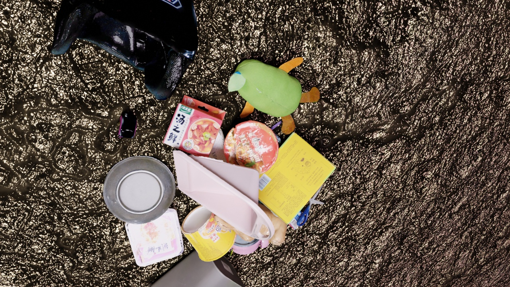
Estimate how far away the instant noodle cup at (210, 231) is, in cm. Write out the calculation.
Edge pixels: (185, 217), (226, 252)
True size: about 15.6 cm
Size in pixels = sqrt((226 - 185)^2 + (252 - 217)^2) = 54 px
Focal length: about 370 px
Distance from the camera = focal length * true size / size in pixels = 370 * 15.6 / 54 = 106.9 cm
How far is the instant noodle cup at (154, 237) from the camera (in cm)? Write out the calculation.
Edge pixels: (130, 247), (181, 231)
True size: about 14.8 cm
Size in pixels = sqrt((181 - 130)^2 + (247 - 231)^2) = 53 px
Distance from the camera = focal length * true size / size in pixels = 370 * 14.8 / 53 = 103.3 cm
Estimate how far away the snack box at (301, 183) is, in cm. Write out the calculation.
Edge pixels: (314, 148), (266, 206)
True size: about 21.3 cm
Size in pixels = sqrt((314 - 266)^2 + (206 - 148)^2) = 75 px
Distance from the camera = focal length * true size / size in pixels = 370 * 21.3 / 75 = 105.1 cm
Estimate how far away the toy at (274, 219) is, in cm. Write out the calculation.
Edge pixels: (214, 216), (287, 226)
True size: about 21.1 cm
Size in pixels = sqrt((287 - 214)^2 + (226 - 216)^2) = 74 px
Distance from the camera = focal length * true size / size in pixels = 370 * 21.1 / 74 = 105.5 cm
